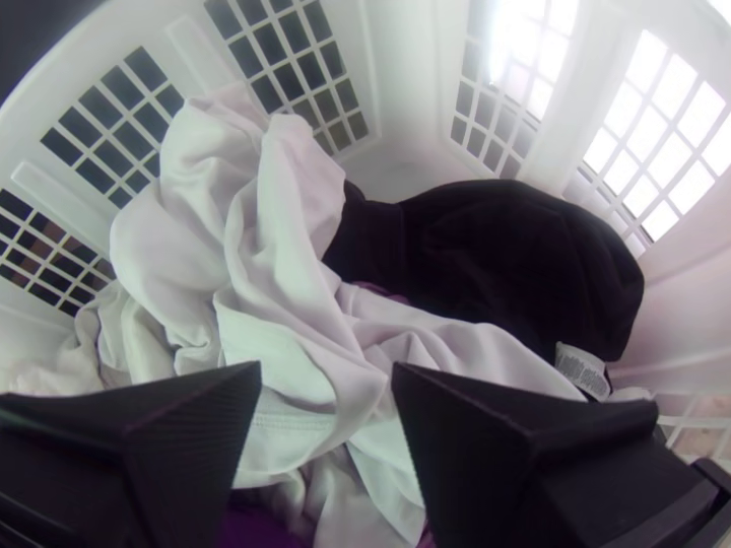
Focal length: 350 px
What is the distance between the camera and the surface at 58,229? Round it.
Approx. 20 centimetres.
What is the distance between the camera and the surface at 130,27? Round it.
Approx. 14 centimetres.
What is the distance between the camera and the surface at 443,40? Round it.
Approx. 23 centimetres.
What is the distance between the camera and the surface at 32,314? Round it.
Approx. 22 centimetres.
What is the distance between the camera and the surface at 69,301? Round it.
Approx. 25 centimetres.
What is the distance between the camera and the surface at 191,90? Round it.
Approx. 21 centimetres.
